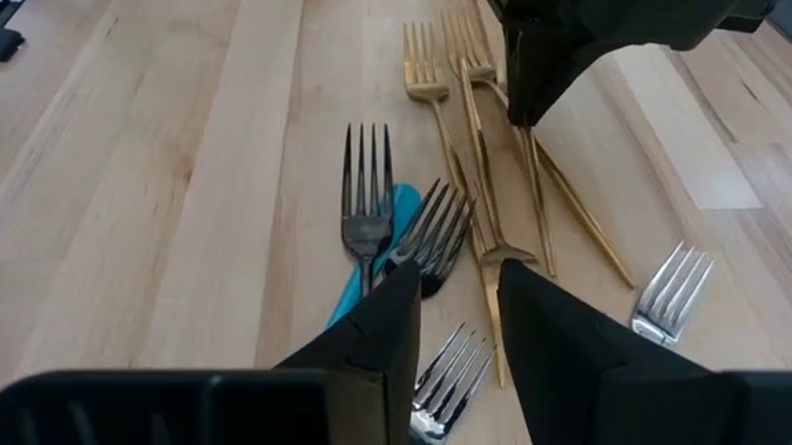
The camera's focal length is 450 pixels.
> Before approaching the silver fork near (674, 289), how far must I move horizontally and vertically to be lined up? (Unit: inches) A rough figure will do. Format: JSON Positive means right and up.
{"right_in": 4, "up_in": -2}
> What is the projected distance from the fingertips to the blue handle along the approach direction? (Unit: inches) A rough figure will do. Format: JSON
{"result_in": 5}
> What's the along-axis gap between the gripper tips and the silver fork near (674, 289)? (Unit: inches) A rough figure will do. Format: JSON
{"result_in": 4}
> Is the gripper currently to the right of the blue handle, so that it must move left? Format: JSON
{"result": true}
